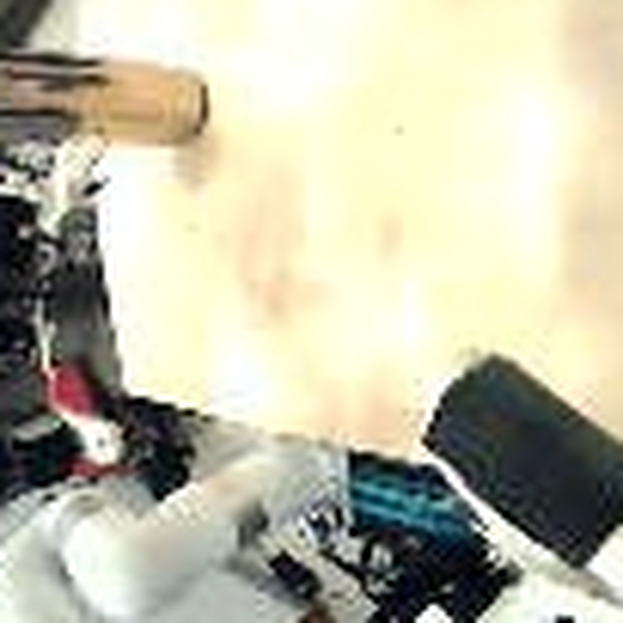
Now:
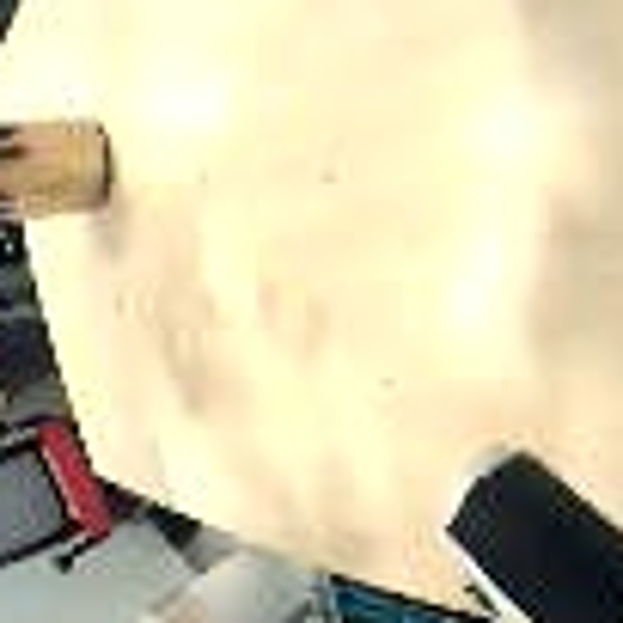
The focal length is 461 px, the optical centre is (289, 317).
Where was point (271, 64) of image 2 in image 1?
[366, 51]
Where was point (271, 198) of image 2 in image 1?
[352, 148]
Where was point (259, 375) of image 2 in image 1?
[319, 285]
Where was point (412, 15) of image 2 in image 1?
[473, 34]
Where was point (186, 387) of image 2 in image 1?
[250, 299]
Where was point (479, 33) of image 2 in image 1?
[516, 52]
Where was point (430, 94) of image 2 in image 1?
[479, 87]
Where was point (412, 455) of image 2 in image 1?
[438, 342]
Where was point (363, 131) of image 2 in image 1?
[430, 106]
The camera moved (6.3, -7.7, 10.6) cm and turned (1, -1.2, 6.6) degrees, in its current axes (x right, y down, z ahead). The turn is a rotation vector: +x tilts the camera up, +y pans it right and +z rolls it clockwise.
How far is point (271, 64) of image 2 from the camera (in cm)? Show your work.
Same point in image 1: (366, 51)
Lens distortion: too large to triangulate
Depth by eye ~ 28.6 cm
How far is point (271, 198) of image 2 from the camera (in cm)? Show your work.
Same point in image 1: (352, 148)
Lens distortion: too large to triangulate
Depth by eye ~ 31.8 cm
